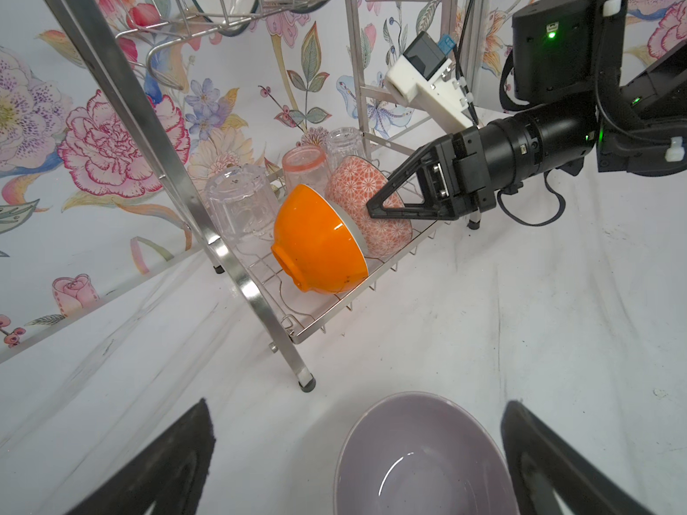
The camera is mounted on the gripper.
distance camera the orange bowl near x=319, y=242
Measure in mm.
263 mm.
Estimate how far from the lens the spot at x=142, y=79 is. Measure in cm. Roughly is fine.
Close to 40 cm.
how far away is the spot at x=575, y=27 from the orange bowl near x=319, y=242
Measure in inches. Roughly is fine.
Just about 10 in.
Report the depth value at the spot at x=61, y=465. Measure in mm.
The camera is 300 mm from the spot at x=61, y=465.
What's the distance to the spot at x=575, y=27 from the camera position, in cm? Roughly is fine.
20 cm, roughly.
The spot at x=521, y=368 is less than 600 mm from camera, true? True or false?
True.
